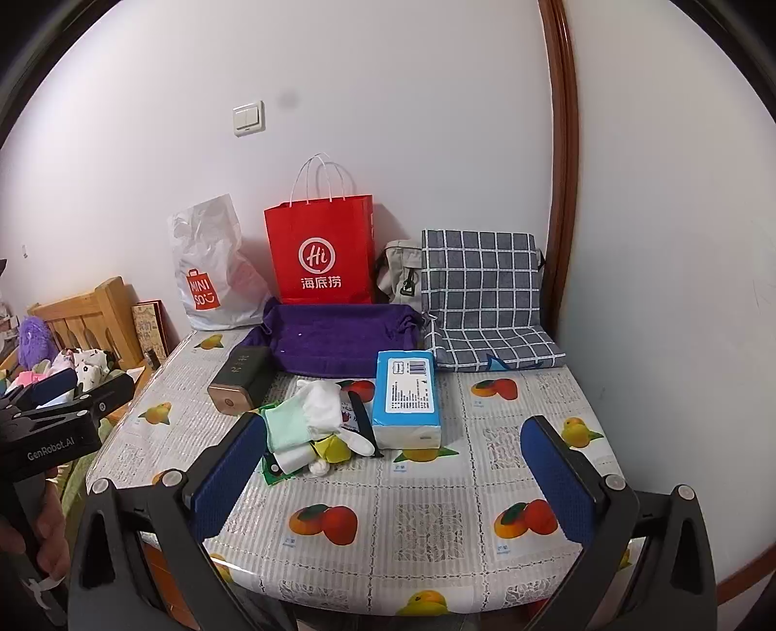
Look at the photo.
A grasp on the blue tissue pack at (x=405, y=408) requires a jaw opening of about 8.8 centimetres.
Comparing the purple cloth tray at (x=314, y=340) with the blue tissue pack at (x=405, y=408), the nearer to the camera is the blue tissue pack.
